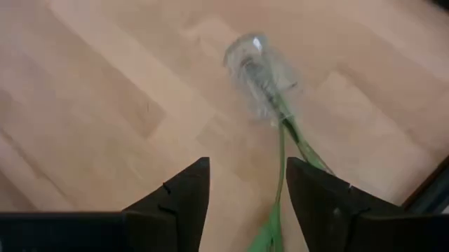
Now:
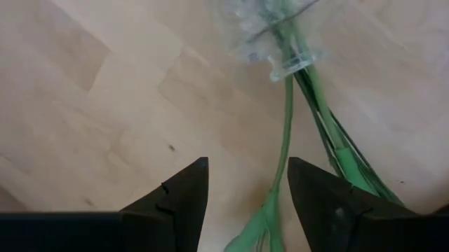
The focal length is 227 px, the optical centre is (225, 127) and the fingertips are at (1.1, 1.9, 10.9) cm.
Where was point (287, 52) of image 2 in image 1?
[279, 113]
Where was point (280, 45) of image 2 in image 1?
[274, 109]
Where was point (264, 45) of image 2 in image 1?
[267, 106]
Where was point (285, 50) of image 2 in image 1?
[277, 113]
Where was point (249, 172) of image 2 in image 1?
[257, 194]
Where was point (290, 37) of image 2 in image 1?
[279, 106]
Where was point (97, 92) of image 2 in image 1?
[153, 140]
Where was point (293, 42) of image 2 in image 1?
[281, 108]
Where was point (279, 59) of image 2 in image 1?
[275, 115]
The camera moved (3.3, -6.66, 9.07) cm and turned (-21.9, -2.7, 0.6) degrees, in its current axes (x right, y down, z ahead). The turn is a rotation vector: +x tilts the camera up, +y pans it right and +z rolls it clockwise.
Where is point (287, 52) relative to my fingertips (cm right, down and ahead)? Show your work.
In image 1: (279, 113)
Lens distortion: small
With the camera's turn undone = (279, 113) rotated by (21.9, 2.7, -0.6) degrees = (296, 17)
Shift in y = 17 - 52 = -35 px
Pixels from centre = 17 - 127 = -110 px
Depth = (focal length * move down - pixels from centre * move ahead) / shift = (227 * (-6.66) - (-110) * 9.07) / (-35) = (-1511.82 - (-997.7)) / (-35) = -514.12 / (-35) = 14.7 cm
Right of the camera = (x - centre x) * depth / focal length = (287 - 225) * 14.7 / 227 = 4.0 cm
Down from the camera = (y - centre y) * depth / focal length = (52 - 127) * 14.7 / 227 = -4.9 cm
From the fingertips = (right, down, depth) - fingertips = (4.0, -4.9, 14.7) - (1.1, 1.9, 10.9) = (2.9, -6.8, 3.8) cm
If I closed now, would that point be between the fingertips? no
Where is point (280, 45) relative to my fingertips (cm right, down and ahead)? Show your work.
In image 1: (274, 109)
Lens distortion: small
With the camera's turn undone = (274, 109) rotated by (21.9, 2.7, -0.6) degrees = (291, 13)
Shift in y = 13 - 45 = -32 px
Pixels from centre = 13 - 127 = -114 px
Depth = (focal length * move down - pixels from centre * move ahead) / shift = (227 * (-6.66) - (-114) * 9.07) / (-32) = (-1511.82 - (-1033.98)) / (-32) = -477.84 / (-32) = 14.9 cm
Right of the camera = (x - centre x) * depth / focal length = (280 - 225) * 14.9 / 227 = 3.6 cm
Down from the camera = (y - centre y) * depth / focal length = (45 - 127) * 14.9 / 227 = -5.4 cm
From the fingertips = (right, down, depth) - fingertips = (3.6, -5.4, 14.9) - (1.1, 1.9, 10.9) = (2.5, -7.3, 4.0) cm
If I closed now, would that point be between the fingertips? no
